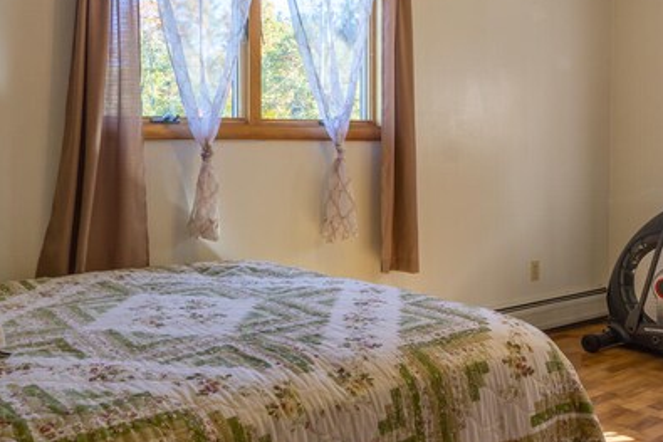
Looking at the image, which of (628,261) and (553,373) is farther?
(628,261)

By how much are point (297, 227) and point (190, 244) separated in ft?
1.79

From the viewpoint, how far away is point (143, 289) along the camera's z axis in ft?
8.19

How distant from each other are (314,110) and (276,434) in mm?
2423

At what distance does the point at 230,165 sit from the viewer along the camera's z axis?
133 inches

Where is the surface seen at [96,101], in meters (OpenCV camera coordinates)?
(-0.85, -0.43, 2.89)

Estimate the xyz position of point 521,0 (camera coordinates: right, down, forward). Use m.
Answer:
(1.05, -1.22, 4.46)

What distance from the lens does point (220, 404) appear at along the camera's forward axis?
142cm

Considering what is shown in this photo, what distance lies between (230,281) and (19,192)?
0.89 meters

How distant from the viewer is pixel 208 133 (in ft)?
10.5

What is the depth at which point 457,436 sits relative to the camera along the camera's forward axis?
5.61 ft

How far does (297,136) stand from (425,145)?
80 cm

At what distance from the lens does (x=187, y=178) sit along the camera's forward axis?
10.7 feet

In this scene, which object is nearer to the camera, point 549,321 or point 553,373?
point 553,373

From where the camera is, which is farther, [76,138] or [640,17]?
[640,17]

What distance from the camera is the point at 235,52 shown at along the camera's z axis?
325cm

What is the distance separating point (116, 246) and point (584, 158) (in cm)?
306

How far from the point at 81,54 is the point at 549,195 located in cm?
289

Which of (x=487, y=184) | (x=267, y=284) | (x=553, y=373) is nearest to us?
(x=553, y=373)

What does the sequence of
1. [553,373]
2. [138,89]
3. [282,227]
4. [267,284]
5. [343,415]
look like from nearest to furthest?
[343,415] < [553,373] < [267,284] < [138,89] < [282,227]

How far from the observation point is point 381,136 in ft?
12.5

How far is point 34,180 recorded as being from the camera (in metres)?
2.91

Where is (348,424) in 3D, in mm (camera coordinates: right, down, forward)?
(33, 397, 1536)
